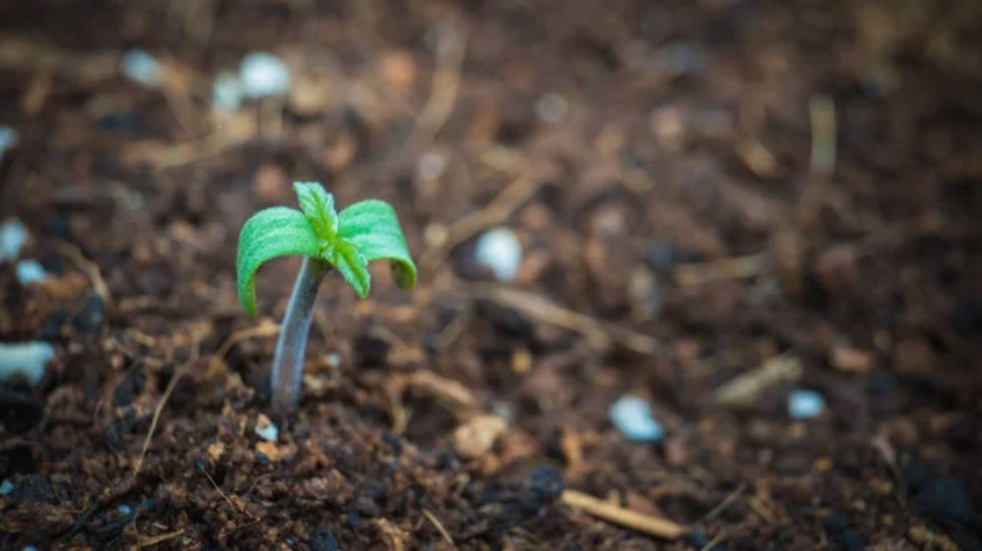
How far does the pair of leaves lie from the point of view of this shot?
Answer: Roughly 14.4 cm from the viewpoint.
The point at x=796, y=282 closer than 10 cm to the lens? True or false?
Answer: false
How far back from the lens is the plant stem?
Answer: Approximately 15.6 cm.
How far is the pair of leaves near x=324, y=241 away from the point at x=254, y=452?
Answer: Roughly 3.2 cm.
